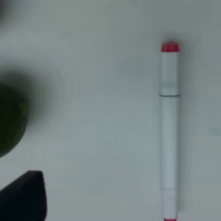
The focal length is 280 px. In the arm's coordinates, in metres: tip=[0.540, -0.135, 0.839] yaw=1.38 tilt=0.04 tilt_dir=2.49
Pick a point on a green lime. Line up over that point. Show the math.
Green lime: at (6, 120)
Spot straight below the gripper: (144, 103)
Error right in the picture ≈ -0.093 m
Error up in the picture ≈ 0.001 m
Picture right, in the arm's axes = (cos(yaw), sin(yaw)) = (cos(1.38), sin(1.38)) = (0.190, 0.982)
Picture up, in the arm's axes = (-sin(yaw), cos(yaw)) = (-0.982, 0.190)
Move = error right · picture right + error up · picture up = -0.093 · (0.190, 0.982) + 0.001 · (-0.982, 0.190) = (-0.019, -0.091) m
New position = tip + move = (0.540, -0.135) + (-0.019, -0.091) = (0.521, -0.226) m
Distance to move = √((-0.019)² + (-0.091)²) = 0.093 m
Already lined up (within 0.02 m)? 0.093 ≥ 0.02, so no
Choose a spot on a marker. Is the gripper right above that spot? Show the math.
Marker: at (170, 129)
Spot straight below the gripper: (144, 103)
Error right in the picture ≈ 0.020 m
Error up in the picture ≈ -0.017 m
Picture right, in the arm's axes = (cos(yaw), sin(yaw)) = (cos(1.38), sin(1.38)) = (0.190, 0.982)
Picture up, in the arm's axes = (-sin(yaw), cos(yaw)) = (-0.982, 0.190)
Move = error right · picture right + error up · picture up = 0.020 · (0.190, 0.982) + (-0.017) · (-0.982, 0.190) = (0.020, 0.016) m
New position = tip + move = (0.540, -0.135) + (0.020, 0.016) = (0.560, -0.119) m
Distance to move = √(0.020² + 0.016²) = 0.026 m
Lined up (within 0.02 m)? 0.026 ≥ 0.02, so no
